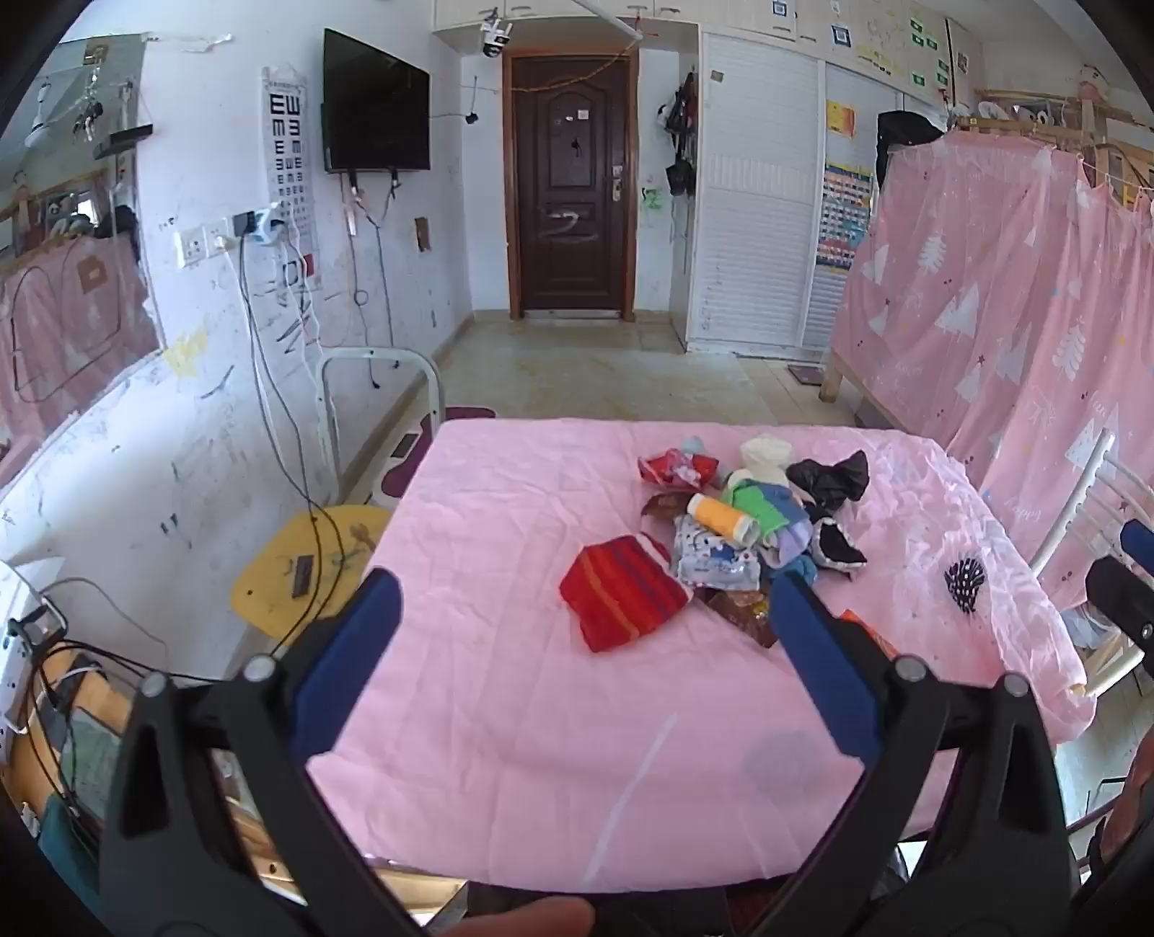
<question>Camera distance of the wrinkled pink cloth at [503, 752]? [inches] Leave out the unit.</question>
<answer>7.2</answer>
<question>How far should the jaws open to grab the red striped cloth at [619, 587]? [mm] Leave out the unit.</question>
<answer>64</answer>
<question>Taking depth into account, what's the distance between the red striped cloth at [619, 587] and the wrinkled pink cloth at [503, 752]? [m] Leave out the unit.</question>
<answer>0.119</answer>
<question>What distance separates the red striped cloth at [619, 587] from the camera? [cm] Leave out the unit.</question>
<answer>25.8</answer>
